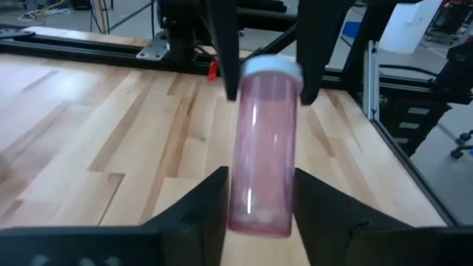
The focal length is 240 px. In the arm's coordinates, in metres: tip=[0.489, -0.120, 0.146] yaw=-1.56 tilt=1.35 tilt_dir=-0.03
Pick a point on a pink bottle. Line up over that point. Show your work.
Pink bottle: at (263, 144)
Going straight down, the gripper lands at: (260, 177)
Offset right in the image ≈ -0.005 m
Offset up in the image ≈ -0.015 m (as if seen from straight overhead; perspective puts the point's pixel above the landing spot)
Image right, in the arm's axes = (cos(yaw), sin(yaw)) = (cos(-1.56), sin(-1.56)) = (0.011, -1.000)
Image up, in the arm's axes = (-sin(yaw), cos(yaw)) = (1.000, 0.011)
Move = offset right × image right + offset up × image up = -0.005 × (0.011, -1.000) + (-0.015) × (1.000, 0.011) = (-0.015, 0.005) m
Target = tip + move = (0.489, -0.120) + (-0.015, 0.005) = (0.474, -0.115) m
Length of the move = √((-0.015)² + 0.005²) = 0.016 m
Lined up before moving (within 0.02 m)? 0.016 < 0.02, so yes
